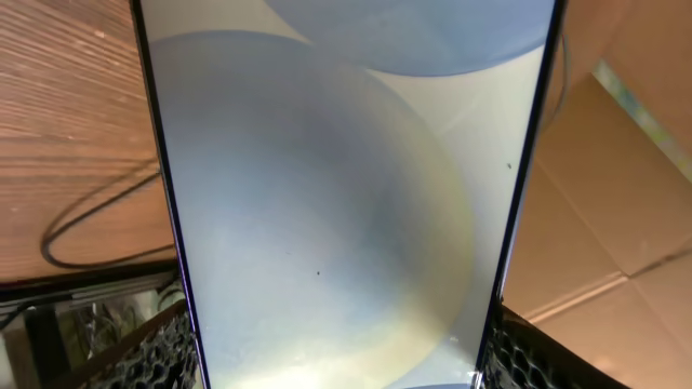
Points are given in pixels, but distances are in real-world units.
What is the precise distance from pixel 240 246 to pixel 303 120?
0.103 feet

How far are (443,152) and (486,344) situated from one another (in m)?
0.052

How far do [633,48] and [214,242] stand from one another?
33.54 inches

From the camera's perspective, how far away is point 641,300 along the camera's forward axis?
2.551ft

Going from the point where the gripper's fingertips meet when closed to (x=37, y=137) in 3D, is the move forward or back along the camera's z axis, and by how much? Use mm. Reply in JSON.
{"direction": "forward", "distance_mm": 110}

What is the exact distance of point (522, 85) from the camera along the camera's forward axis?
0.068 m

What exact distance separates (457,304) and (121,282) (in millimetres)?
456

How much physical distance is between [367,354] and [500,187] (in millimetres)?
53

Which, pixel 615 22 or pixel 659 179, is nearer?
pixel 615 22

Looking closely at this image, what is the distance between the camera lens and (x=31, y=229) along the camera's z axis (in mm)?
275

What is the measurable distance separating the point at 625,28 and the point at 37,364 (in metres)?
0.978

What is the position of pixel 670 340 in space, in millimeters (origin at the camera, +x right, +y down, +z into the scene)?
(700, 315, 754)

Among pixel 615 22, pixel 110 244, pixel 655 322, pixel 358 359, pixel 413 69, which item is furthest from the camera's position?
pixel 655 322

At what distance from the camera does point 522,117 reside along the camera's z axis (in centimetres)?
7.0

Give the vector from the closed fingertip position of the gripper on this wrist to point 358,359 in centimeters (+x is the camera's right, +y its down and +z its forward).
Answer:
(0.4, 0.8, -0.5)

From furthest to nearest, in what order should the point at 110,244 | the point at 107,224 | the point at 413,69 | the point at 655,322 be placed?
the point at 655,322
the point at 110,244
the point at 107,224
the point at 413,69

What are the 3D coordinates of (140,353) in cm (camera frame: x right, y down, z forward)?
(-3.9, 3.0, 6.6)

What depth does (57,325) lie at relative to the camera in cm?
36.1

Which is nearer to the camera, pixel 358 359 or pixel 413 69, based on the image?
pixel 413 69

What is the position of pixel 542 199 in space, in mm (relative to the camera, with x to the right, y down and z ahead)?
(486, 11, 871)

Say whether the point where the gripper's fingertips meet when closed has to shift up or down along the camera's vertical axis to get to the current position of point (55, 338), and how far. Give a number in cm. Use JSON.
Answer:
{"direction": "down", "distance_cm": 11.4}

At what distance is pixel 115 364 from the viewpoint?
2.39 inches

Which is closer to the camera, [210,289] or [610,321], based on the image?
[210,289]

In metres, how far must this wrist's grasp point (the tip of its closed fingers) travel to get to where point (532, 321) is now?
0.940

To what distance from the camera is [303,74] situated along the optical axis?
6.6 centimetres

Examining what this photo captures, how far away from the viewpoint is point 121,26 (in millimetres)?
174

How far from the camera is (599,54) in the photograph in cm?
72.9
